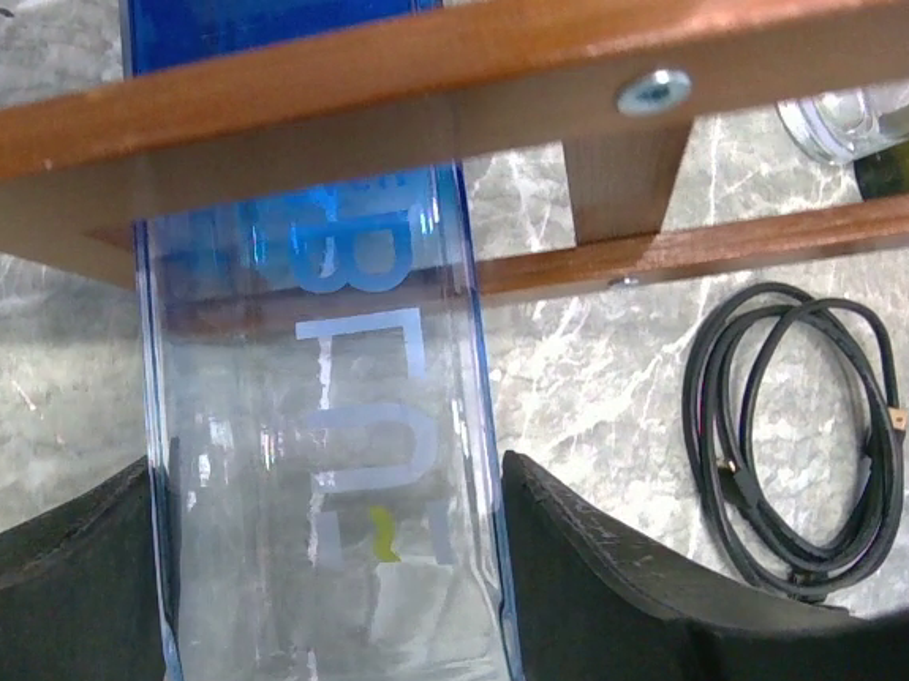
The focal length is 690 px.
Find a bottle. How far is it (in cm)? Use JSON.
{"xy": [334, 545], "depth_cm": 11.5}
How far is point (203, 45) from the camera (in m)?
0.136
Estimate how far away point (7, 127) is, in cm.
7.4
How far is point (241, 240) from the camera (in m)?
0.130
